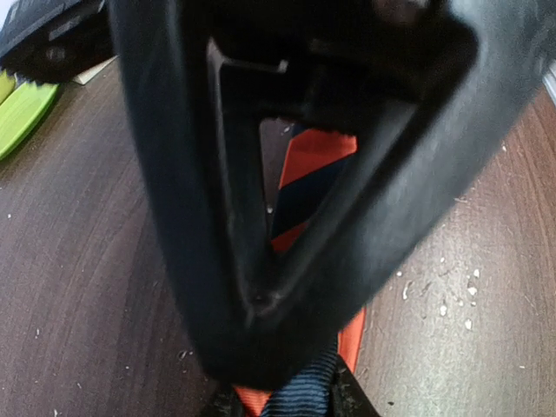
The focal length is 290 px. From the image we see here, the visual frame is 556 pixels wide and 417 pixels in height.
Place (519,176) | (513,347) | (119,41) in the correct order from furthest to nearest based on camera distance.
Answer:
(519,176)
(513,347)
(119,41)

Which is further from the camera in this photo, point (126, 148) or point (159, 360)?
point (126, 148)

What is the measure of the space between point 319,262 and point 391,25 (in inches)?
1.35

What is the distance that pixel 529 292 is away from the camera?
10.1cm

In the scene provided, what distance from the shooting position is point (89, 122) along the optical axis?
0.196 metres

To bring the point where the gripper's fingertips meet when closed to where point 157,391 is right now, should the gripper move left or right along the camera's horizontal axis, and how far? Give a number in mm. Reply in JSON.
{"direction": "left", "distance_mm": 56}

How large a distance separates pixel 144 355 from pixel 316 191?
4.08 inches

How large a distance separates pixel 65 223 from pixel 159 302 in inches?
3.67

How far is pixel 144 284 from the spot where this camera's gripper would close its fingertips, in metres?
0.078

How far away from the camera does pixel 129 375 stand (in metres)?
0.105

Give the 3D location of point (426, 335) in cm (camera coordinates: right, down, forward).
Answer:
(5.7, 4.7, 10.1)

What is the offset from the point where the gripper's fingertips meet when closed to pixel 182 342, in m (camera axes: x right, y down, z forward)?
(-0.045, 0.000, 0.018)

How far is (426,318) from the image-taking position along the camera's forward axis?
0.105 m

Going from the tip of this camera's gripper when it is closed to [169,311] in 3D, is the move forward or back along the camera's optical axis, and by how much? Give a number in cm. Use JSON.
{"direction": "forward", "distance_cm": 2.5}

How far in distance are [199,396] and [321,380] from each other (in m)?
0.062

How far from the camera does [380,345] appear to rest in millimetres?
103

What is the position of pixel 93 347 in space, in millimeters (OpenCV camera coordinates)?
(-94, 63, 112)

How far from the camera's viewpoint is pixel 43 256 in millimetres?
140

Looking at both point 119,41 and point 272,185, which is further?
point 272,185

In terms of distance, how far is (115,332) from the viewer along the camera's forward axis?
0.379ft

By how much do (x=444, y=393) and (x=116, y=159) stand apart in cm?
21.8

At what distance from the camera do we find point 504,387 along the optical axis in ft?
0.277

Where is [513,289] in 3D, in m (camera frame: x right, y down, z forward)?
(0.104, 0.033, 0.103)

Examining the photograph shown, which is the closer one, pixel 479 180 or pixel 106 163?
pixel 479 180

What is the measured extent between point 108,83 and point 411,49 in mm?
281

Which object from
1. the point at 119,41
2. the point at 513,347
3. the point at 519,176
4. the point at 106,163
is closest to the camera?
the point at 119,41

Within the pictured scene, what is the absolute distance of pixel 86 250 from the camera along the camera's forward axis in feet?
0.453
